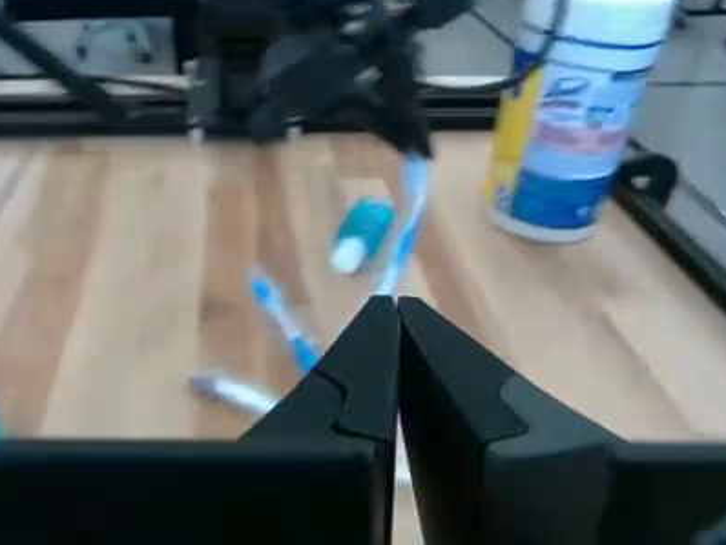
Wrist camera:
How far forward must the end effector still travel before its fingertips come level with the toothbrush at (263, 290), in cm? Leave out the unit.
30.1
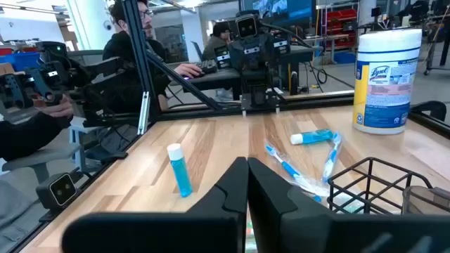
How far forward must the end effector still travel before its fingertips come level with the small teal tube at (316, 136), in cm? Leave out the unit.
37.8
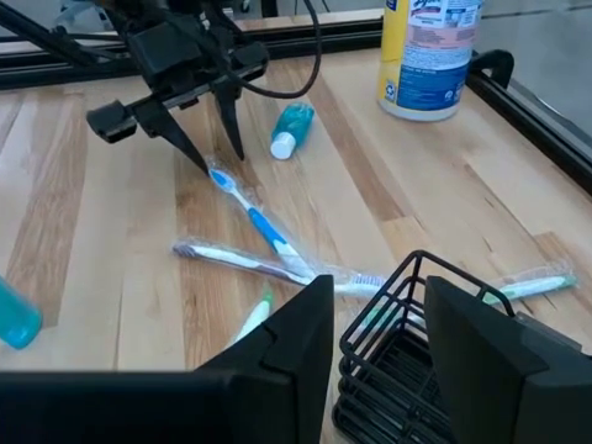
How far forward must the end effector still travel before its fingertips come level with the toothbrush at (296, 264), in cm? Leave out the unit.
20.1
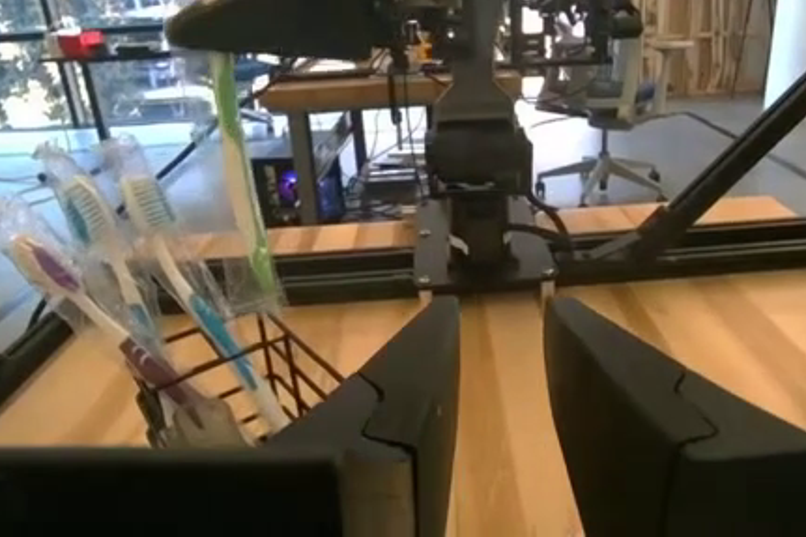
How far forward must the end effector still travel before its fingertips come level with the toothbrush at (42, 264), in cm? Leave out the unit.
10.9
